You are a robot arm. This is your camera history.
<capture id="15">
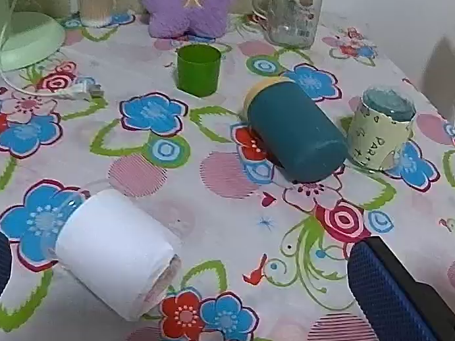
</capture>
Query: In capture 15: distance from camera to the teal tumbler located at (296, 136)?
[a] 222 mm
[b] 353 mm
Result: [b] 353 mm
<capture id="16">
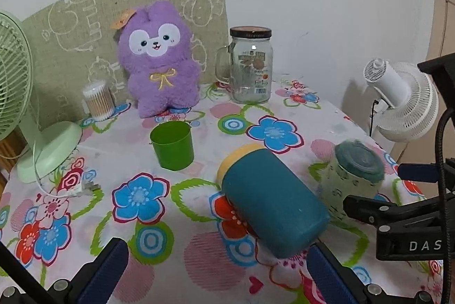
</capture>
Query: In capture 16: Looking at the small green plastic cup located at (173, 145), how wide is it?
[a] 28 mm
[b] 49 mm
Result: [b] 49 mm
